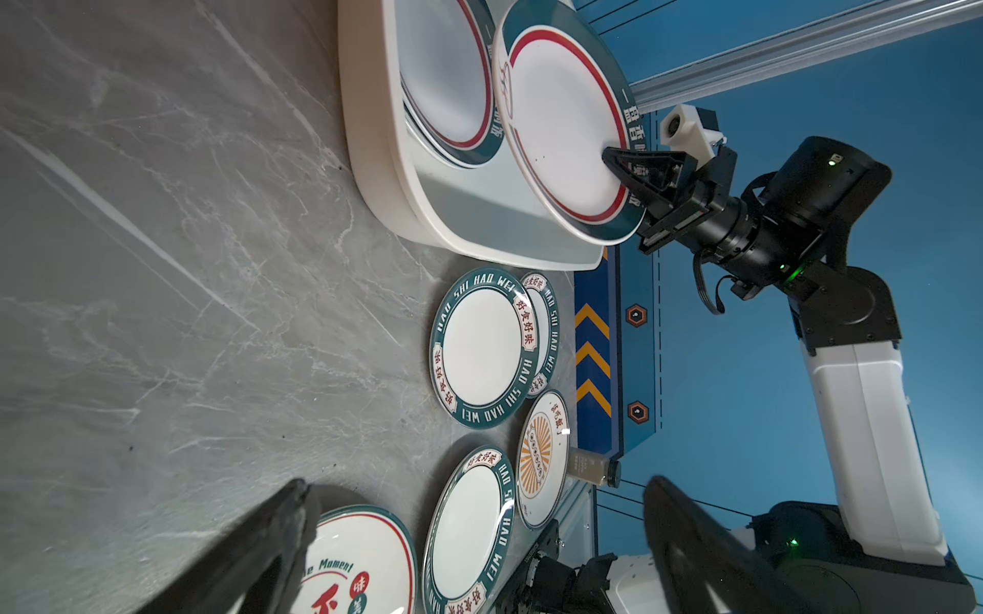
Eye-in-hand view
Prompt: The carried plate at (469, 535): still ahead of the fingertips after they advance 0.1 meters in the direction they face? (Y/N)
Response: Y

